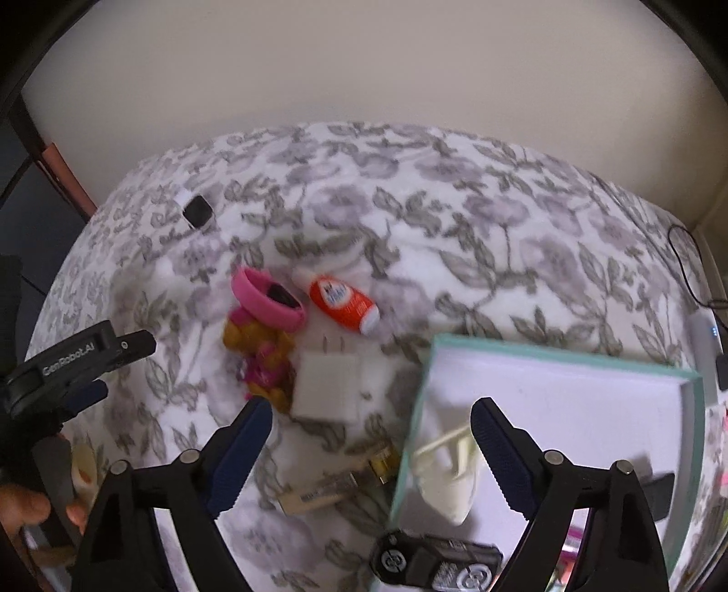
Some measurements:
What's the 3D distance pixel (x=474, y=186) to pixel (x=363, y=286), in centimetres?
The real-world distance between pixel (x=474, y=186) and pixel (x=363, y=286) is approximately 17 centimetres.
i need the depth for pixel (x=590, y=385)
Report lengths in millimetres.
Pixel (x=590, y=385) is at a depth of 162 millimetres.
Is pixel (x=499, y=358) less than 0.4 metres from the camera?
yes
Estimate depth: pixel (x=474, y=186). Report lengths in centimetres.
From where the picture was taken, pixel (x=474, y=186) is about 26 centimetres away.
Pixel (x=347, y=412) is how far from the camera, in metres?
Pixel (x=347, y=412) lies at roughly 0.16 metres from the camera.
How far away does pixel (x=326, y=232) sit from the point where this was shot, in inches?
The depth of pixel (x=326, y=232) is 10 inches.
